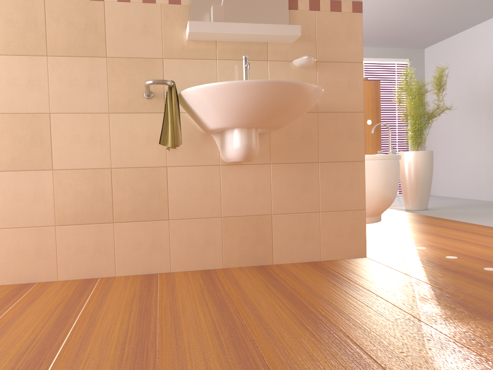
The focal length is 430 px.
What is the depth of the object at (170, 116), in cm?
196.4
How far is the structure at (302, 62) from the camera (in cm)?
221.0
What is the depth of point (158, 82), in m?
1.930
